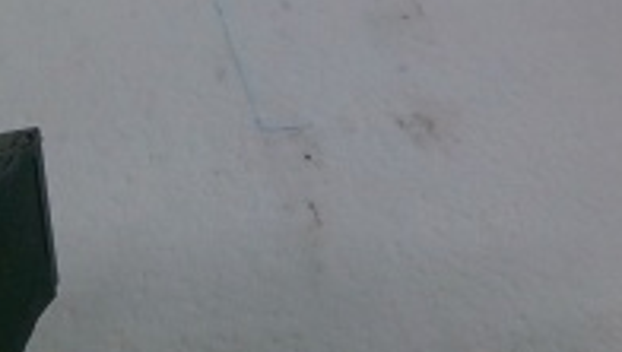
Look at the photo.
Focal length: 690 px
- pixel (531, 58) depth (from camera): 0.206 m
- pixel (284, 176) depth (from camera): 0.166 m
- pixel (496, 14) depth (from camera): 0.215 m
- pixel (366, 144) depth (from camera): 0.176 m
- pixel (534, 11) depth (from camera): 0.220 m
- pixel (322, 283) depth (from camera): 0.153 m
